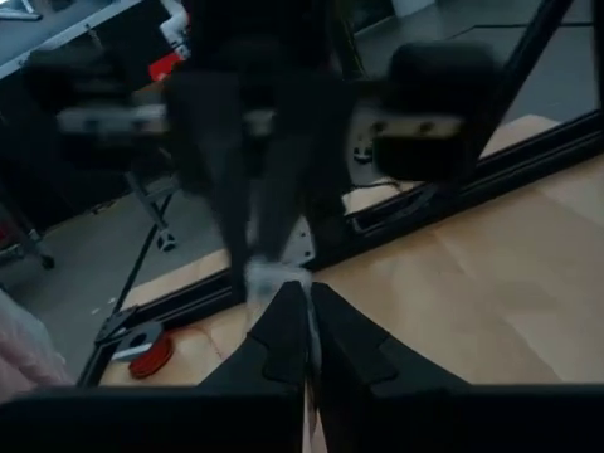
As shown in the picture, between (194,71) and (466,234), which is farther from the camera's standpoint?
(466,234)

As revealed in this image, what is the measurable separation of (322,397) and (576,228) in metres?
0.419

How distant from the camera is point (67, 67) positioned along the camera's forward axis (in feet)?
0.545

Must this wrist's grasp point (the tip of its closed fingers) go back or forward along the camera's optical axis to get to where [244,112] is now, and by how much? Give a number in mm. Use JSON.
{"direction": "forward", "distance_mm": 47}

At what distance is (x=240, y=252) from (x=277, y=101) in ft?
0.197

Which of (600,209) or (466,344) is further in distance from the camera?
(600,209)

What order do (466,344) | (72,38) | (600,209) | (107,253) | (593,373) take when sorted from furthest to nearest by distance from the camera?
(72,38), (107,253), (600,209), (466,344), (593,373)

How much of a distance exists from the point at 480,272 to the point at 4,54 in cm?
507.5

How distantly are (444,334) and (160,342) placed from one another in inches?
12.99

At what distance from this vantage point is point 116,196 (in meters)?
4.217

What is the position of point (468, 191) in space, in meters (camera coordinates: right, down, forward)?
(0.200, -0.042, 0.505)

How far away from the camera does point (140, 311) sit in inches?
23.02

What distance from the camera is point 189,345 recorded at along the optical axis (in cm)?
50.3

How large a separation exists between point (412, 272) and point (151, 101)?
35.1 cm

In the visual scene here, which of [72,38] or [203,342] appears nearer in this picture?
[203,342]

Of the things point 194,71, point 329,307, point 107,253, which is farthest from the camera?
point 107,253

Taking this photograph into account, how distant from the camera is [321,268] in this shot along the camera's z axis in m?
0.525

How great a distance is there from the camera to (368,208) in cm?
55.6

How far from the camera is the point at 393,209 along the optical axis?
54.1cm

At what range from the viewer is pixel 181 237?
279.1 cm

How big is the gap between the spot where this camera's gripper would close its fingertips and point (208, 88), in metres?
0.087

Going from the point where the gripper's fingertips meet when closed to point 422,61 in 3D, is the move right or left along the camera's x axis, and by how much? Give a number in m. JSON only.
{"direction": "right", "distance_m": 0.045}

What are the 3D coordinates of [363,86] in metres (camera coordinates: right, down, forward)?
(0.025, -0.057, 0.169)

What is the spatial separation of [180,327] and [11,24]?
15.943ft

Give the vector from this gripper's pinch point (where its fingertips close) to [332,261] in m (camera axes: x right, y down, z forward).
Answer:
(0.036, 0.024, 0.413)

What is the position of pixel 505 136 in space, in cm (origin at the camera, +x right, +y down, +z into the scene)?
(29.3, -13.0, 61.0)

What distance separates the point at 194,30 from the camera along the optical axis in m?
0.169
